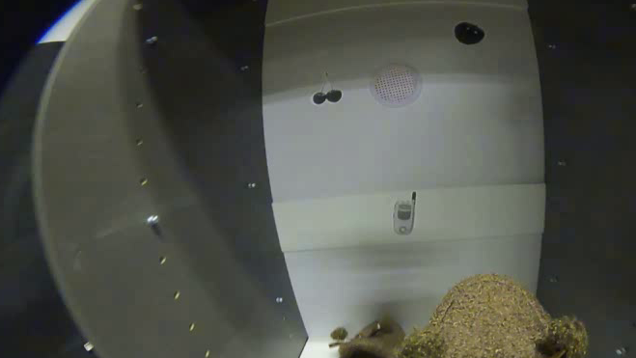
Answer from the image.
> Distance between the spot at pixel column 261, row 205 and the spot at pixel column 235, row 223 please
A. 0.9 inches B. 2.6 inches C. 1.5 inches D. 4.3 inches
B
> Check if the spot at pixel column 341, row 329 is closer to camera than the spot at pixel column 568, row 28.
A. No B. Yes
A
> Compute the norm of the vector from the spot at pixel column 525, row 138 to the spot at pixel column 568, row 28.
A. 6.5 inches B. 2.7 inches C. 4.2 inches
A
